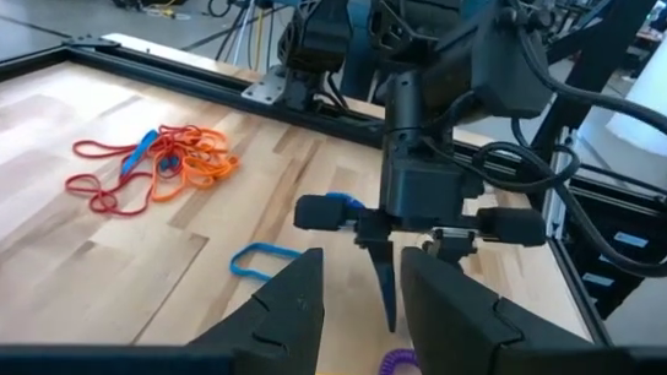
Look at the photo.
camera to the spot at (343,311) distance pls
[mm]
322 millimeters
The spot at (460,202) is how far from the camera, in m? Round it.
0.27 meters
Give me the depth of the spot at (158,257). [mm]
324 millimeters
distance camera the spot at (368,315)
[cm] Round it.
32 centimeters
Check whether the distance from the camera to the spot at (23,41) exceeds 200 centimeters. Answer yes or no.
yes
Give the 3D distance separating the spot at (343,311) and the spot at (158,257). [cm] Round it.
16 centimeters
